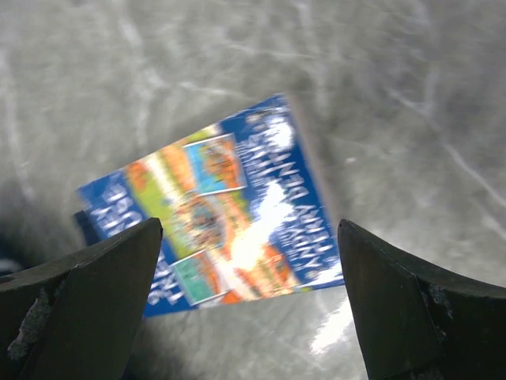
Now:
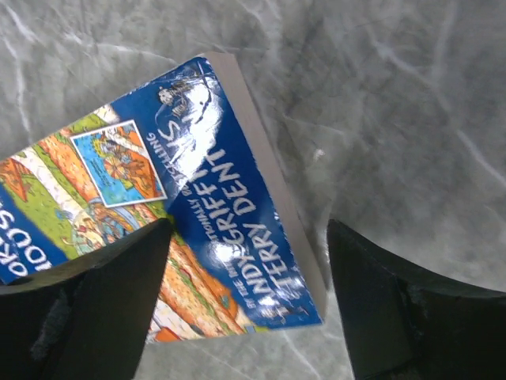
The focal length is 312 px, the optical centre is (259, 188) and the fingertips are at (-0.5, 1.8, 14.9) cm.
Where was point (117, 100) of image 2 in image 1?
[222, 121]
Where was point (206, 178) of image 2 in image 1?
[274, 173]
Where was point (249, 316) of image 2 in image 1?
[296, 277]
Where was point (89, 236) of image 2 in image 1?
[182, 218]
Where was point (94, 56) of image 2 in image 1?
[197, 96]
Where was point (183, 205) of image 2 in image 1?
[256, 192]
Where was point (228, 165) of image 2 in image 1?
[292, 163]
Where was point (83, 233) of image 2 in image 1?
[178, 215]
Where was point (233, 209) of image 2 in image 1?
[292, 194]
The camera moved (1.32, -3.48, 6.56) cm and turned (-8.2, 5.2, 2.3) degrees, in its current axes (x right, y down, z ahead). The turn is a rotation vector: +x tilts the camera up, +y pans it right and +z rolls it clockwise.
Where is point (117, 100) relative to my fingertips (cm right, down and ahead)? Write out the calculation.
Same point in image 1: (222, 121)
Lens distortion: small
Without the rotation = (222, 121) rotated by (8.2, -5.2, -2.3) degrees = (187, 73)
Parallax in x = 187 - 117 = 70 px
Pixels from centre = 187 - 259 = -72 px
Depth = (focal length * move right - pixels from centre * move ahead) / parallax = (312 * 1.32 - (-72) * 6.56) / 70 = (411.84 - (-472.32)) / 70 = 884.16 / 70 = 12.6 cm
Right of the camera = (x - centre x) * depth / focal length = (117 - 259) * 12.6 / 312 = -5.7 cm
Down from the camera = (y - centre y) * depth / focal length = (100 - 188) * 12.6 / 312 = -3.6 cm
Offset = (right, down, depth) - fingertips = (-5.7, -3.6, 12.6) - (-0.5, 1.8, 14.9) = (-5.2, -5.4, -2.3) cm
Between the fingers? no
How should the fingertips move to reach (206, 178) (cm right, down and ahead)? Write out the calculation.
Same point in image 1: (274, 173)
Lens distortion: small
Without the rotation = (274, 173) rotated by (8.2, -5.2, -2.3) degrees = (244, 128)
Parallax in y = 128 - 178 = -50 px
Pixels from centre = 128 - 188 = -60 px
Depth = (focal length * move down - pixels from centre * move ahead) / parallax = (312 * (-3.48) - (-60) * 6.56) / (-50) = (-1085.76 - (-393.6)) / (-50) = -692.16 / (-50) = 13.8 cm
Right of the camera = (x - centre x) * depth / focal length = (206 - 259) * 13.8 / 312 = -2.3 cm
Down from the camera = (y - centre y) * depth / focal length = (178 - 188) * 13.8 / 312 = -0.4 cm
Offset = (right, down, depth) - fingertips = (-2.3, -0.4, 13.8) - (-0.5, 1.8, 14.9) = (-1.8, -2.2, -1.1) cm
Between the fingers? no
